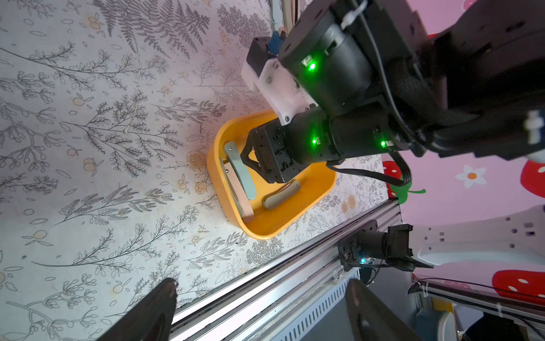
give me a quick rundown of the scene Black and white robot arms with green lights reach over a surface with a grey botanical print. A yellow-orange container on it holds a few slim pastel and greyish items. A metal rail runs along the edge, with a pink backdrop with red shapes and a white flower beyond it.
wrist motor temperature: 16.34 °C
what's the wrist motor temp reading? 16.34 °C
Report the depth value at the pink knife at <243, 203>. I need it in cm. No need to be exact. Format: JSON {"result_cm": 31}
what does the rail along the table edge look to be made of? It looks like metal, probably aluminium.
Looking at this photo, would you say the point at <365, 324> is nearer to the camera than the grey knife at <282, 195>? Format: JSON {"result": true}
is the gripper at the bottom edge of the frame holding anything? Nothing visible between its fingers
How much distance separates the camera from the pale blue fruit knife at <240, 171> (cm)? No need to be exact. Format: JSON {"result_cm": 31}
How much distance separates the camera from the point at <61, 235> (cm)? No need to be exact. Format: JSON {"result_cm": 20}
